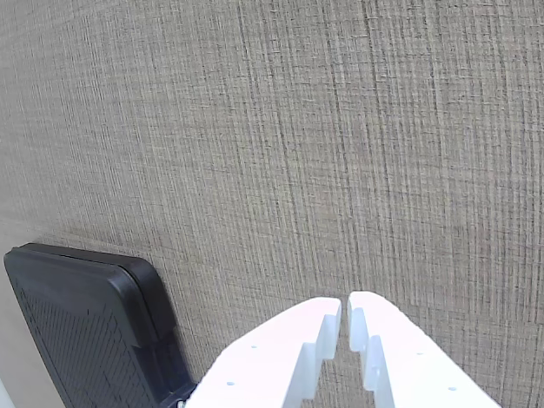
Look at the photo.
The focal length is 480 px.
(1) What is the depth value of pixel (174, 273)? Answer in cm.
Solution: 16.4 cm.
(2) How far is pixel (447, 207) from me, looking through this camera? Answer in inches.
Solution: 4.2 in.
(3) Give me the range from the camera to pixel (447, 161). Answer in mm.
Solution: 102 mm.
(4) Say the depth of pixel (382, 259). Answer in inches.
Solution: 4.8 in.
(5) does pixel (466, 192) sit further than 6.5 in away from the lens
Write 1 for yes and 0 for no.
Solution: 0
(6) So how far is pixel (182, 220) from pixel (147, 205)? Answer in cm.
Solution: 1.6 cm.
